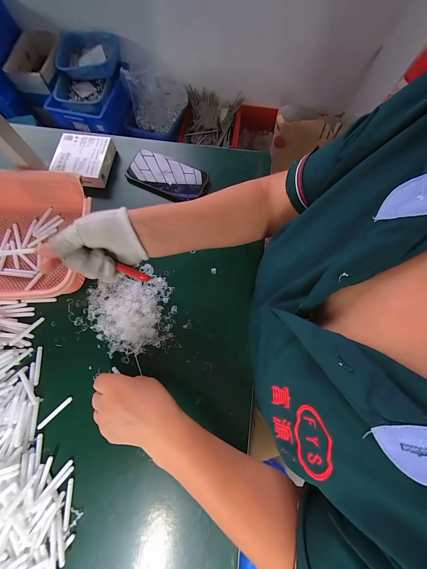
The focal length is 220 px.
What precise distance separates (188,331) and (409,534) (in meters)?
0.30

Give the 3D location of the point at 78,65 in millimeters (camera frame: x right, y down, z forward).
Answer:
(-613, -991, 990)

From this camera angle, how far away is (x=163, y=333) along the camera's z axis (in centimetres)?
36.8

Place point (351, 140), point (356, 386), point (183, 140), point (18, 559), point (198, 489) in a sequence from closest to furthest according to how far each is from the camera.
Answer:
point (356, 386) < point (351, 140) < point (198, 489) < point (18, 559) < point (183, 140)

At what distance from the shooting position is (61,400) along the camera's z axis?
1.125ft

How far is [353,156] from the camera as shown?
0.19 metres

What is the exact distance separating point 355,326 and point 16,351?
1.552ft

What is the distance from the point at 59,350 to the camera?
0.36 m

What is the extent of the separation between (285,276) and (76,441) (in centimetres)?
38.6

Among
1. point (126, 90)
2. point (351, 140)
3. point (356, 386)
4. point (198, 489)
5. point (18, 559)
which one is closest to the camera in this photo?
point (356, 386)

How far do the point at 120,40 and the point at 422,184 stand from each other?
141.8 cm

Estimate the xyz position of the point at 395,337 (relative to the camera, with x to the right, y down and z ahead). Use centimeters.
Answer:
(11.4, 3.3, 13.7)

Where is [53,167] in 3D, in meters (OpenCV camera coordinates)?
(-0.306, -0.223, 0.418)

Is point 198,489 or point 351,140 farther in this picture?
point 198,489

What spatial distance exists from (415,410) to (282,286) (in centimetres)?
13.1

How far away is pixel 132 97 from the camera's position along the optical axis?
40.49 inches

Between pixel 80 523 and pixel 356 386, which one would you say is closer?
pixel 356 386

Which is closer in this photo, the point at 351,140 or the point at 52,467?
the point at 351,140

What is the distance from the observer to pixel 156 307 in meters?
0.38

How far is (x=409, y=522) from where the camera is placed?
12.1 centimetres

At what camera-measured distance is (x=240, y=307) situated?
380mm

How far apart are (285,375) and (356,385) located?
7.4 cm

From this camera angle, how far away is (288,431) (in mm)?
190
